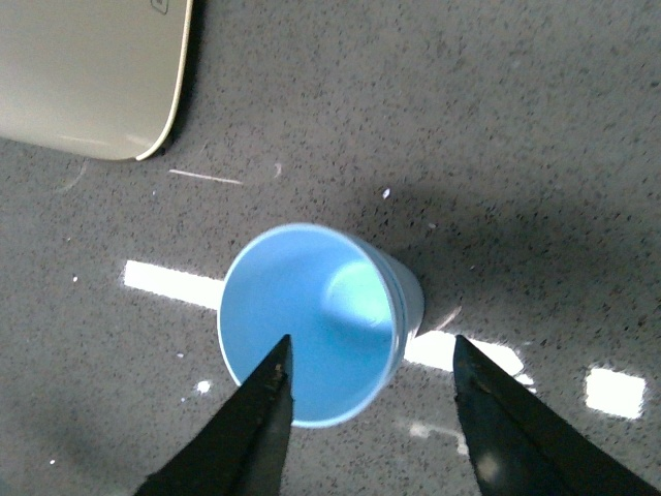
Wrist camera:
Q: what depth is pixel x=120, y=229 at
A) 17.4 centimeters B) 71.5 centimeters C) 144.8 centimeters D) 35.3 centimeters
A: D
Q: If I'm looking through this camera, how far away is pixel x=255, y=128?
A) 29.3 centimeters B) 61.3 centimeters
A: A
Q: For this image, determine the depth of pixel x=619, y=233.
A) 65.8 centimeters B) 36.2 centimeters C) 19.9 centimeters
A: C
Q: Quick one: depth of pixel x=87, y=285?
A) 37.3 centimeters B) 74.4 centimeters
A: A
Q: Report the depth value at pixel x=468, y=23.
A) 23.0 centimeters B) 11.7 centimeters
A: A
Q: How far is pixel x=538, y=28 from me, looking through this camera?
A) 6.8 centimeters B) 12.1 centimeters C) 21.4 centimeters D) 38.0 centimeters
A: C
